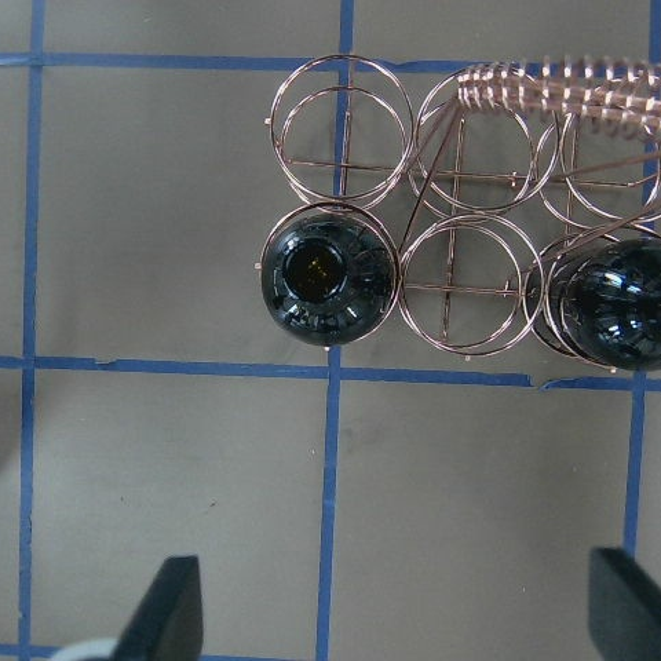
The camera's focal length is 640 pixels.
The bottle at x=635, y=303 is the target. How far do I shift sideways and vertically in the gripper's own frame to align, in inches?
5.2 inches right, 2.2 inches up

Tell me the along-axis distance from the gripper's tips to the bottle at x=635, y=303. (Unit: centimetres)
About 16.1 centimetres

